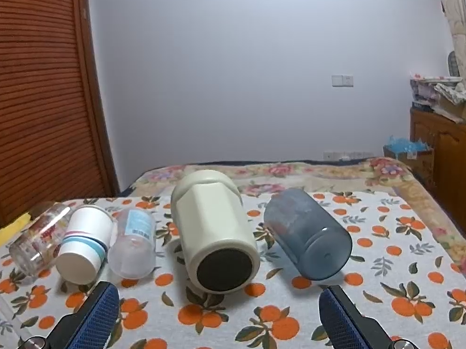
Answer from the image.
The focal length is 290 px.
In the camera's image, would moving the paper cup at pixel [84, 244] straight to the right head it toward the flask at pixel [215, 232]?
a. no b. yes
b.

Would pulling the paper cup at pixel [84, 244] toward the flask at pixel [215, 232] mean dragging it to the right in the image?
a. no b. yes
b.

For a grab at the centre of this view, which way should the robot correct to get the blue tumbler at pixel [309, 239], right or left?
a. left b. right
b.

